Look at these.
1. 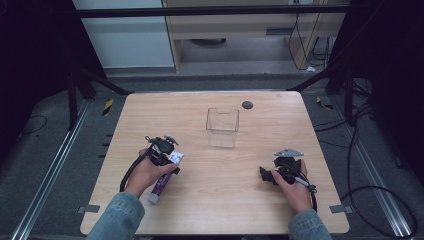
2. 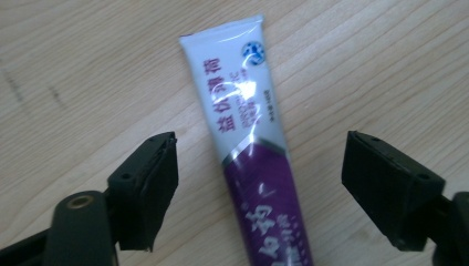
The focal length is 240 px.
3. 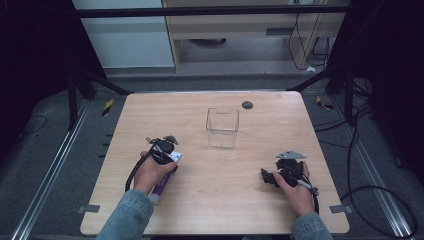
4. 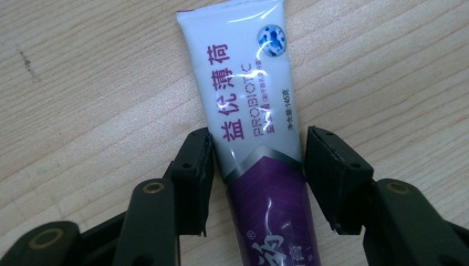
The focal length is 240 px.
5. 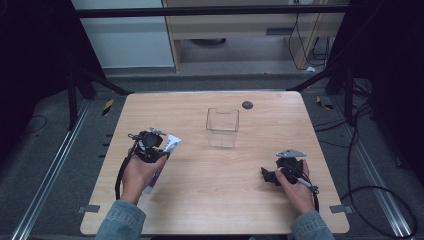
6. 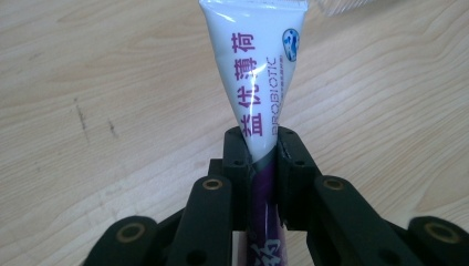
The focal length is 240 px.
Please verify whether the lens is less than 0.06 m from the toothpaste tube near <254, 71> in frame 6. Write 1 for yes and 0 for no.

0

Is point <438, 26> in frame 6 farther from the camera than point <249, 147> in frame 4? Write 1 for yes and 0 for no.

1

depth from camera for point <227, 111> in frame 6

0.20 m.

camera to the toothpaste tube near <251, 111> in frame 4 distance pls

0.08 m.

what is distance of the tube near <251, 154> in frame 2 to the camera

0.12 m.

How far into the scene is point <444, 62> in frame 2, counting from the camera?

0.13 m.

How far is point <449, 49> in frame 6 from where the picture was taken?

0.22 m.

